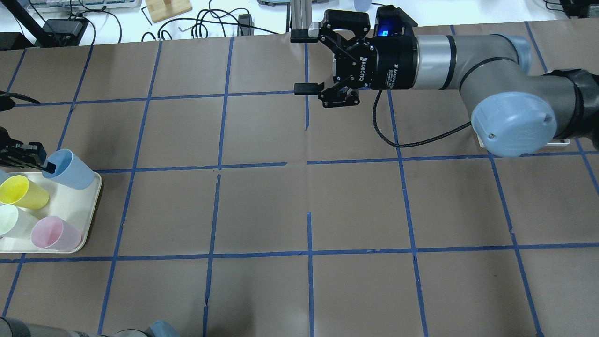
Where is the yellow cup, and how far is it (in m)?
(16, 190), 0.844 m
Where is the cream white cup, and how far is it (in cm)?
(15, 222), 77.8 cm
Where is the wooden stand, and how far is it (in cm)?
(158, 10), 126.0 cm
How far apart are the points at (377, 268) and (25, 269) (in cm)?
86.1
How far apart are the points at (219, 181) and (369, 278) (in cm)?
45.0
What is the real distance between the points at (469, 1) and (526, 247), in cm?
91.8
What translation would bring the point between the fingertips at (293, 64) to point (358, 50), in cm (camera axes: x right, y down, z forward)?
9.0, -0.8, -3.5
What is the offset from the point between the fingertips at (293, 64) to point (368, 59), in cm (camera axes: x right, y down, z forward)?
10.5, 0.2, -2.7
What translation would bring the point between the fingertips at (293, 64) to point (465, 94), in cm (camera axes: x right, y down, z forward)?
22.6, 5.8, -6.0
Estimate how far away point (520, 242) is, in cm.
77.0
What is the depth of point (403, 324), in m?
0.710
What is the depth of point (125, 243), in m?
0.821
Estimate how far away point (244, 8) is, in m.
1.243
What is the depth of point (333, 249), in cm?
78.5
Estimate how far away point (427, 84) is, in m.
0.462
